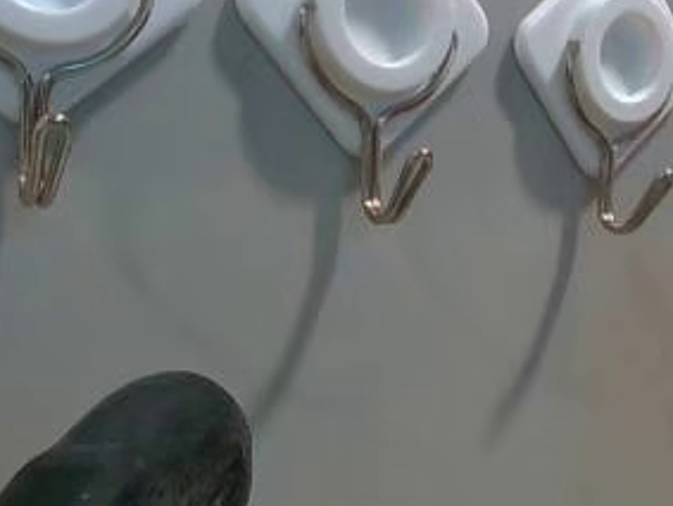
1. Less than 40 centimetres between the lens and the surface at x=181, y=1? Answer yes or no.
Yes
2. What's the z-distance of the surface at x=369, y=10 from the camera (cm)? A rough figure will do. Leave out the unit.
19
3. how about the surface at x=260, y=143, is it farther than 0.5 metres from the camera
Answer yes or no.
No
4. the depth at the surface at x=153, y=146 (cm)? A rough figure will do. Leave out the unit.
18
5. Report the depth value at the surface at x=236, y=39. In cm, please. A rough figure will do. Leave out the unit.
19
